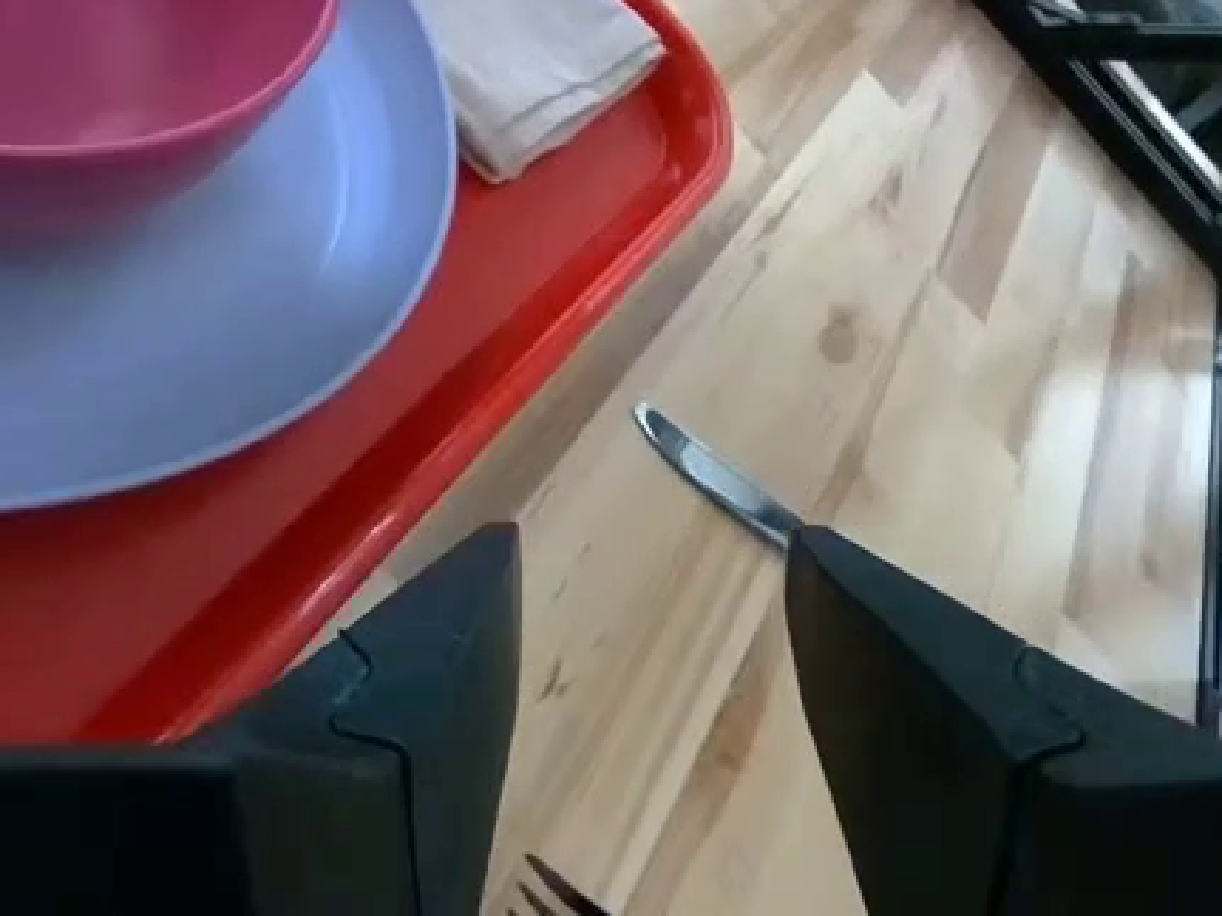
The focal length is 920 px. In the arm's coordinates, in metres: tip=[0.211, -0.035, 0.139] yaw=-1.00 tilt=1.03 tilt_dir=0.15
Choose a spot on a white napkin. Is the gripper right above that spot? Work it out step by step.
White napkin: at (551, 49)
Where the gripper would land: (279, 766)
Offset right in the picture: about 0.054 m
Offset up in the picture: about 0.271 m
Picture right, in the arm's axes = (cos(yaw), sin(yaw)) = (cos(-1.00), sin(-1.00)) = (0.540, -0.841)
Picture up, in the arm's axes = (-sin(yaw), cos(yaw)) = (0.841, 0.540)
Move = offset right * picture right + offset up * picture up = 0.054 * (0.540, -0.841) + 0.271 * (0.841, 0.540) = (0.257, 0.101) m
Goal = tip + move = (0.211, -0.035) + (0.257, 0.101) = (0.468, 0.066) m
Length of the move = sqrt(0.257^2 + 0.101^2) = 0.276 m
Lined up (within 0.02 m)? 0.276 >= 0.02, so no
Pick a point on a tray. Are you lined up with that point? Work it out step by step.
Tray: at (58, 622)
Where the gripper would land: (279, 766)
Offset right in the picture: about -0.054 m
Offset up in the picture: about 0.025 m
Picture right, in the arm's axes = (cos(yaw), sin(yaw)) = (cos(-1.00), sin(-1.00)) = (0.540, -0.841)
Picture up, in the arm's axes = (-sin(yaw), cos(yaw)) = (0.841, 0.540)
Move = offset right * picture right + offset up * picture up = -0.054 * (0.540, -0.841) + 0.025 * (0.841, 0.540) = (-0.008, 0.059) m
Goal = tip + move = (0.211, -0.035) + (-0.008, 0.059) = (0.203, 0.024) m
Length of the move = sqrt((-0.008)^2 + 0.059^2) = 0.060 m
Lined up (within 0.02 m)? 0.060 >= 0.02, so no
